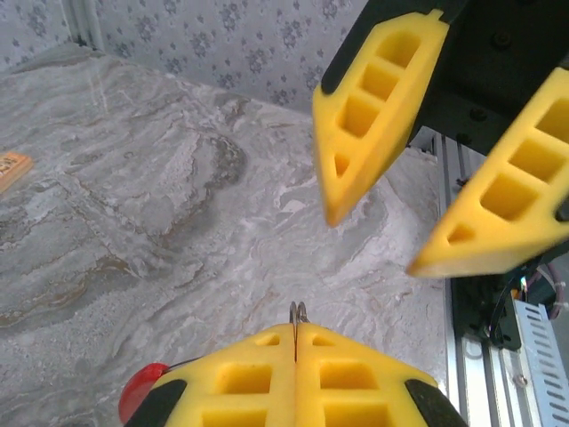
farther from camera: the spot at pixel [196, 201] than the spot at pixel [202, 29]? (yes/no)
No
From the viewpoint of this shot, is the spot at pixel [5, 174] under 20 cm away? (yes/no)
No
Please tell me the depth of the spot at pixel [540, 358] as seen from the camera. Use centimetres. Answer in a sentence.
The spot at pixel [540, 358] sits about 37.1 cm away.
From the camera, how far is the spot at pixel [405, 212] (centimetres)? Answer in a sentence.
I'd estimate 49.2 cm.
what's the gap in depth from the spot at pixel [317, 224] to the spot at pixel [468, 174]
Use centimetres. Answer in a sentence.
It's 13.4 cm deeper.
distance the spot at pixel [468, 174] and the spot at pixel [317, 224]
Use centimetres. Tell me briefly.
roughly 30.5 cm
